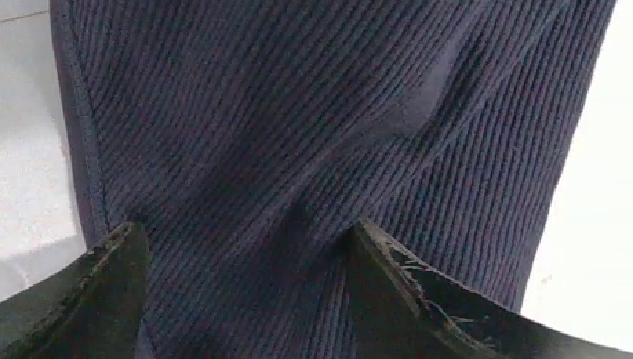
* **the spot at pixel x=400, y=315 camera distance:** 3.8 in
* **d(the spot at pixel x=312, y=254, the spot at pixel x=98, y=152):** 2.2 in
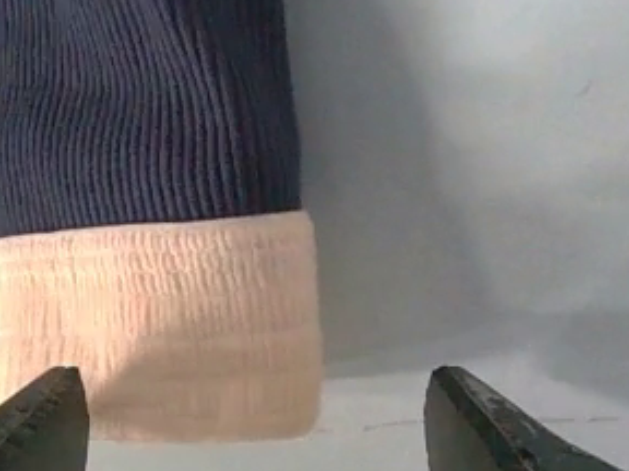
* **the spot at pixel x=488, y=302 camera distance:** 6.2 in
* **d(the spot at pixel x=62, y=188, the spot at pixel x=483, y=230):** 2.7 in
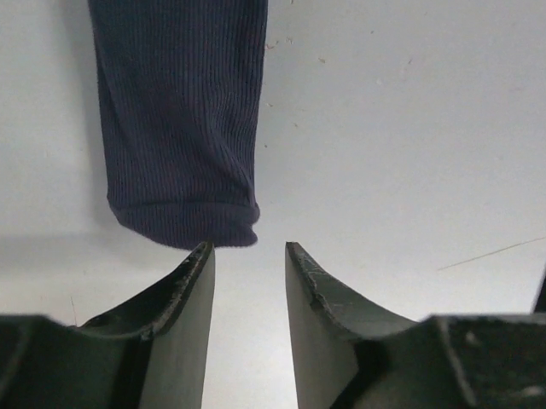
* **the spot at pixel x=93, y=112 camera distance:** 7.5 in
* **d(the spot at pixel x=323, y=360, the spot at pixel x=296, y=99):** 6.1 in
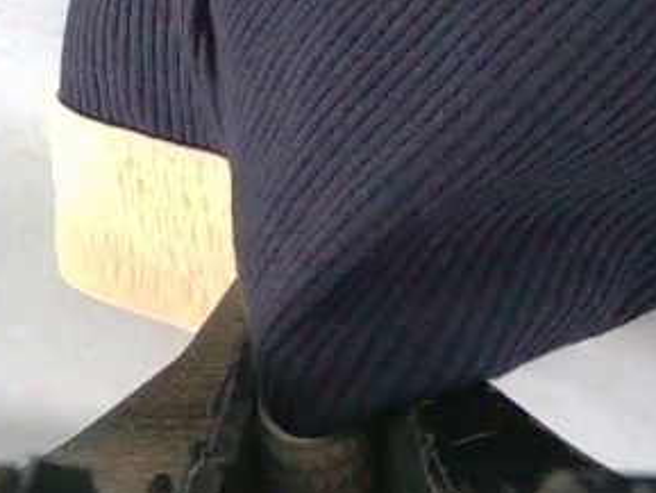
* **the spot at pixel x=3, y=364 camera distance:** 7.6 in
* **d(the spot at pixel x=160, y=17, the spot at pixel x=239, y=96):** 1.1 in
